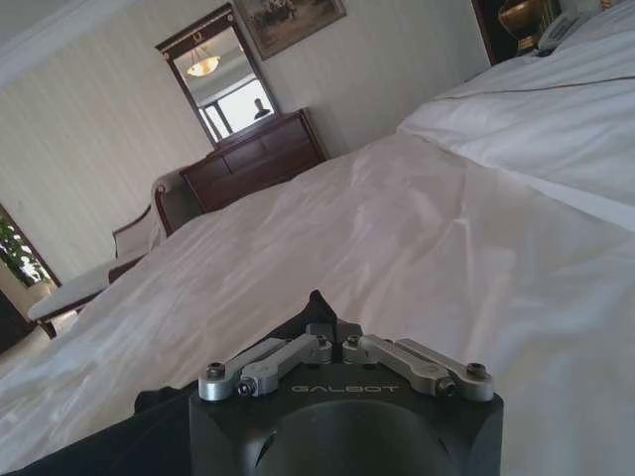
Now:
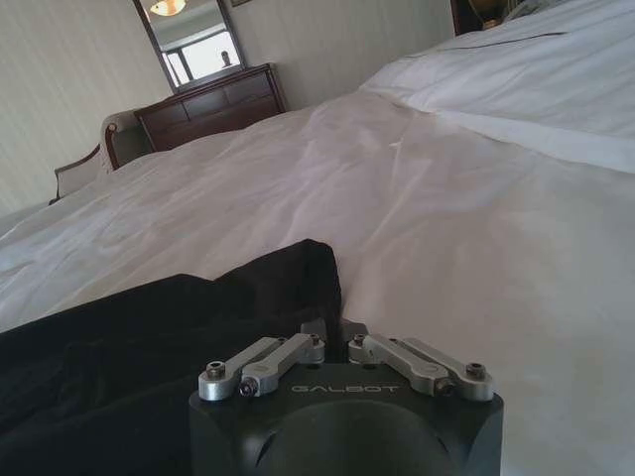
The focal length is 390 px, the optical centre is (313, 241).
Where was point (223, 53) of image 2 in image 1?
[256, 100]
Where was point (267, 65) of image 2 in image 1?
[300, 112]
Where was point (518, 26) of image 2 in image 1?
[577, 61]
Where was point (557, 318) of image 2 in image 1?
out of view
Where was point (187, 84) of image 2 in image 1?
[225, 139]
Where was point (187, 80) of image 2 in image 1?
[225, 133]
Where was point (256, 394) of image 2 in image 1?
on the gripper
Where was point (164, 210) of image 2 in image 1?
[219, 302]
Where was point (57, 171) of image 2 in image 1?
[114, 233]
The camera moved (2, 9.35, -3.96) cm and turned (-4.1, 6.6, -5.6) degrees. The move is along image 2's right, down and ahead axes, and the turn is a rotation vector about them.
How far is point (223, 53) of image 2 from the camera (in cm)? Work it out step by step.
In image 1: (256, 100)
Lens distortion: small
With the camera's turn undone = (256, 100) rotated by (4.1, -6.6, 5.6) degrees = (223, 56)
Disparity in y = 56 − 53 = 3 px, too small to triangulate
Estimated depth ≈ 328.4 cm
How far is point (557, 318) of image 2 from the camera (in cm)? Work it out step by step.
In image 1: out of view, so can't triangulate
Estimated depth ≈ 20.8 cm
